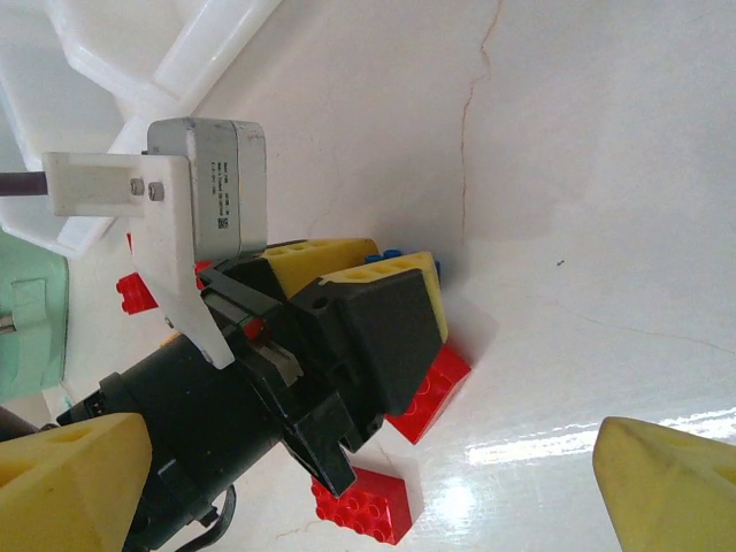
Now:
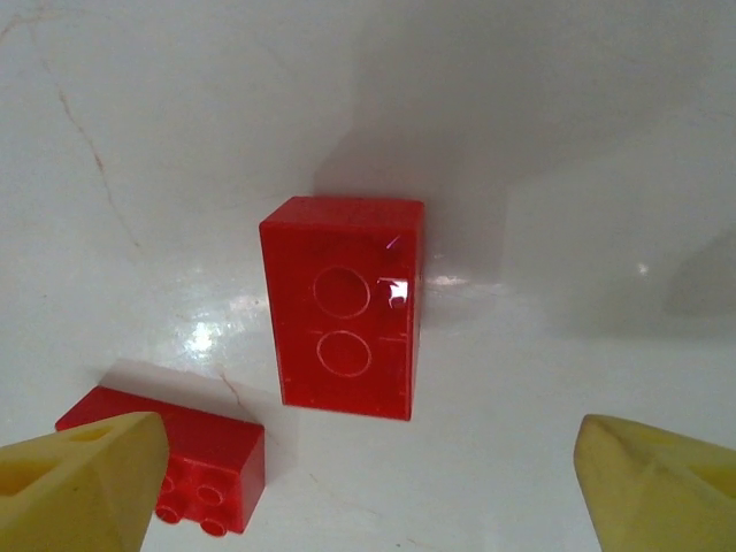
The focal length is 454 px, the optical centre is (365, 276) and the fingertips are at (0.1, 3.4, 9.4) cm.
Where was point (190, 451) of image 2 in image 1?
[366, 488]
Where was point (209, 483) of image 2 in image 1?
[374, 505]
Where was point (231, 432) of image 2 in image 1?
[387, 481]
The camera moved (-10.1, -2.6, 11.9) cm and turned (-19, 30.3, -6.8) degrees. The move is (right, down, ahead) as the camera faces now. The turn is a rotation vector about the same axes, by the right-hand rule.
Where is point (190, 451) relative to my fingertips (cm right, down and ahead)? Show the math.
Match in image 1: (366, 488)
Lens distortion: small
Without the rotation = (366, 488) rotated by (19, -30.3, 6.8) degrees = (93, 324)
Parallax in y = 324 - 451 = -127 px
Pixels from centre = 324 - 276 = 48 px
Depth = (focal length × move down - pixels from centre × move ahead) / parallax = (454 × (-2.6) - 48 × 11.9) / (-127) = (-1180.4 - 571.2) / (-127) = -1751.6 / (-127) = 13.8 cm
Right of the camera = (x - centre x) × depth / focal length = (190 - 365) × 13.8 / 454 = -5.3 cm
Down from the camera = (y - centre y) × depth / focal length = (451 - 276) × 13.8 / 454 = 5.3 cm
From the fingertips = (right, down, depth) - fingertips = (-5.3, 5.3, 13.8) - (0.1, 3.4, 9.4) = (-5.4, 1.9, 4.4) cm
Between the fingers? no
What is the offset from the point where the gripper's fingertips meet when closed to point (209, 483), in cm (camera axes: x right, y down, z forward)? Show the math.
Match in image 1: (374, 505)
Lens distortion: small
Without the rotation = (374, 505) rotated by (19, -30.3, 6.8) degrees = (103, 339)
Parallax in y = 339 - 483 = -144 px
Pixels from centre = 339 - 276 = 63 px
Depth = (focal length × move down - pixels from centre × move ahead) / parallax = (454 × (-2.6) - 63 × 11.9) / (-144) = (-1180.4 - 749.7) / (-144) = -1930.1 / (-144) = 13.4 cm
Right of the camera = (x - centre x) × depth / focal length = (209 - 365) × 13.4 / 454 = -4.6 cm
Down from the camera = (y - centre y) × depth / focal length = (483 - 276) × 13.4 / 454 = 6.1 cm
From the fingertips = (right, down, depth) - fingertips = (-4.6, 6.1, 13.4) - (0.1, 3.4, 9.4) = (-4.7, 2.7, 4.0) cm
Between the fingers? no
